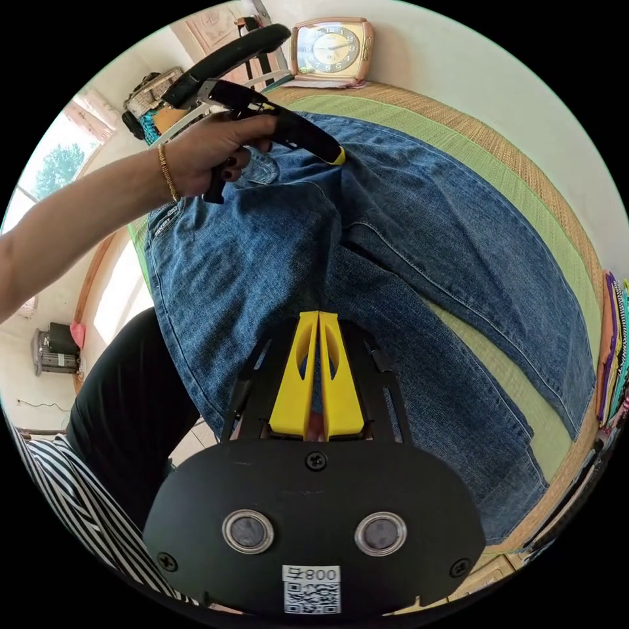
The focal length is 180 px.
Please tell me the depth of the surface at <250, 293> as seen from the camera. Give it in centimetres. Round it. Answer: 21
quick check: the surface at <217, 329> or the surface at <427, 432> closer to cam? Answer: surface at <427, 432>
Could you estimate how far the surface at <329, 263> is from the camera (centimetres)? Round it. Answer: 19
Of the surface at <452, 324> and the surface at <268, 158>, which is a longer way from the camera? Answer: surface at <268, 158>
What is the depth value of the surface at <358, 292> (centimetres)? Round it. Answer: 19
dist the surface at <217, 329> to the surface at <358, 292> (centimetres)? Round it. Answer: 17
